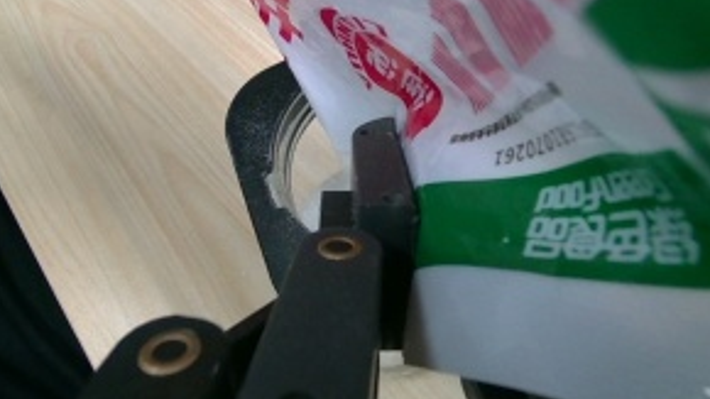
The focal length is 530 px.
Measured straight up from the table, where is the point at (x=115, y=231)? 0.0 inches
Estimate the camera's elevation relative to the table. 7.8 inches
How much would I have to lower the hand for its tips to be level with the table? 3.8 inches
